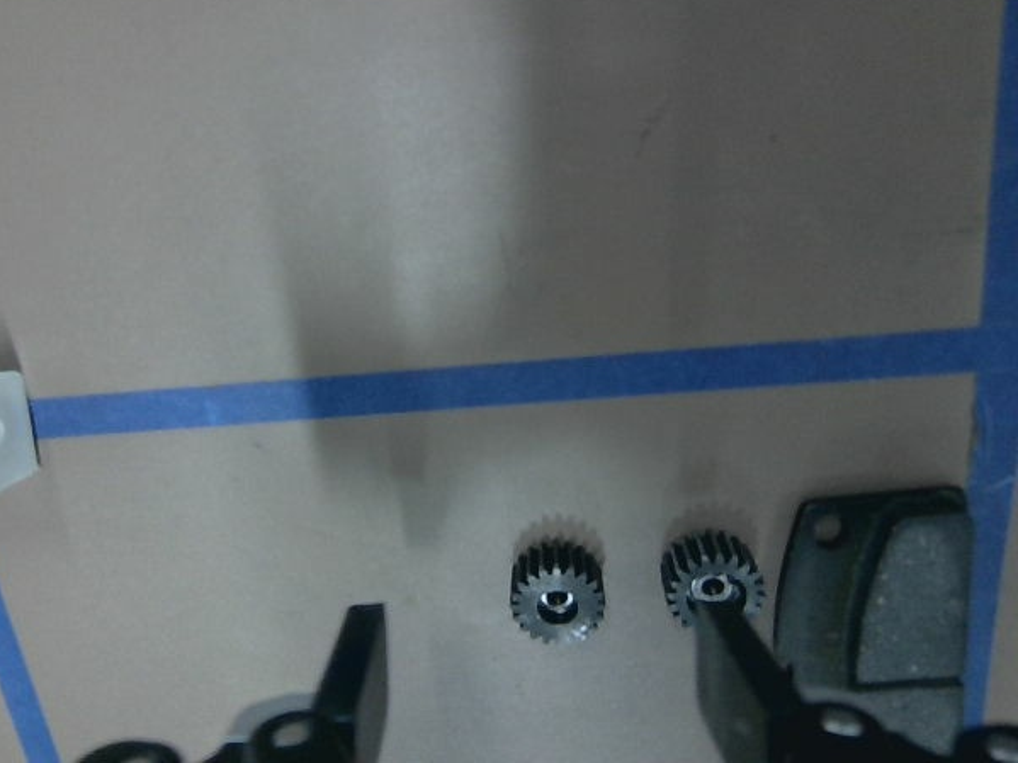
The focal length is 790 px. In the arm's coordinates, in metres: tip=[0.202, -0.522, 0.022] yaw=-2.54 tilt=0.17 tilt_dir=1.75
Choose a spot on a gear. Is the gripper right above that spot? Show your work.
Gear: at (559, 597)
Where the gripper would land: (539, 587)
Gap right in the picture ≈ 0.004 m
Gap up in the picture ≈ -0.005 m
Picture right, in the arm's axes = (cos(yaw), sin(yaw)) = (cos(-2.54), sin(-2.54)) = (-0.824, -0.566)
Picture up, in the arm's axes = (-sin(yaw), cos(yaw)) = (0.566, -0.824)
Move = gap right × picture right + gap up × picture up = 0.004 × (-0.824, -0.566) + (-0.005) × (0.566, -0.824) = (-0.006, 0.002) m
Goal = tip + move = (0.202, -0.522) + (-0.006, 0.002) = (0.196, -0.520) m
Length of the move = √((-0.006)² + 0.002²) = 0.006 m
Lined up (within 0.02 m)? 0.006 < 0.02, so yes
